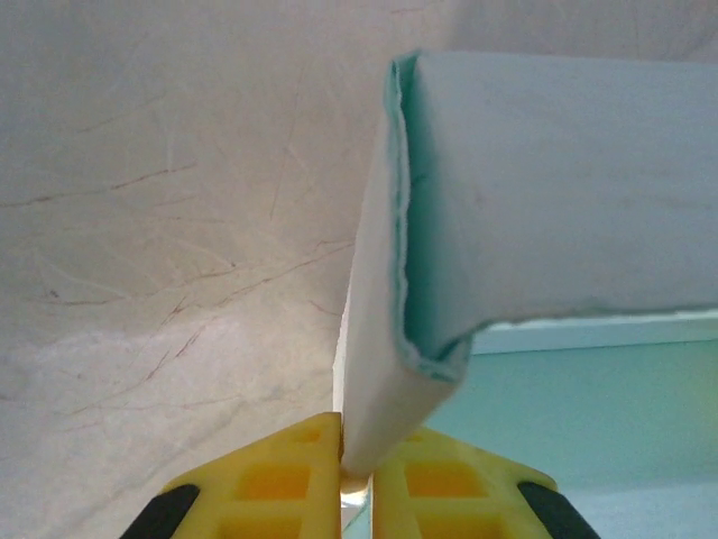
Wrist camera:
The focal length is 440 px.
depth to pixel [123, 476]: 11.5 centimeters
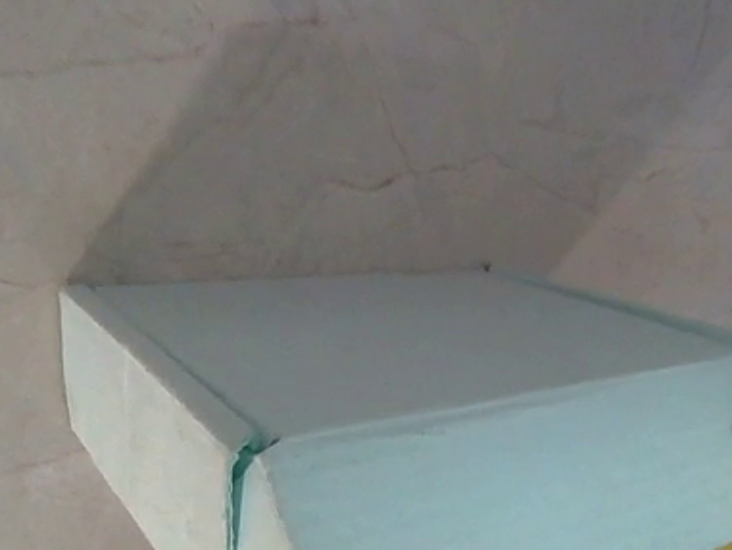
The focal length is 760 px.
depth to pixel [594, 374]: 16.3 centimeters
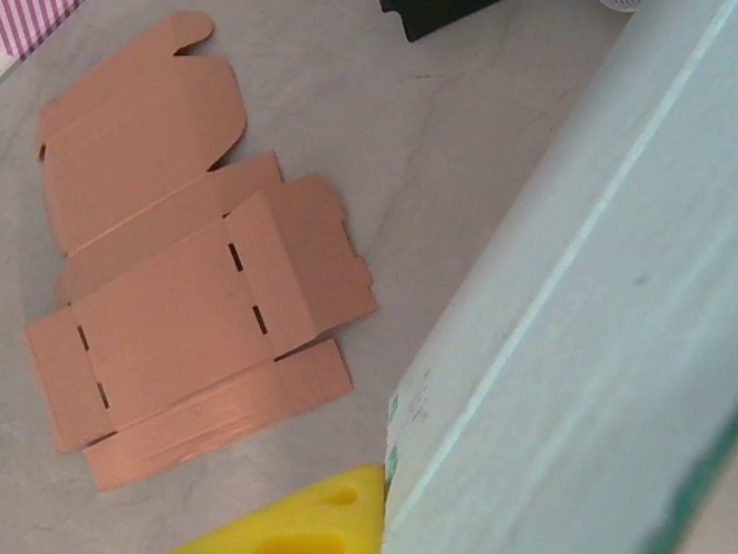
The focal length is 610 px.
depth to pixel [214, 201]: 41.7 centimeters
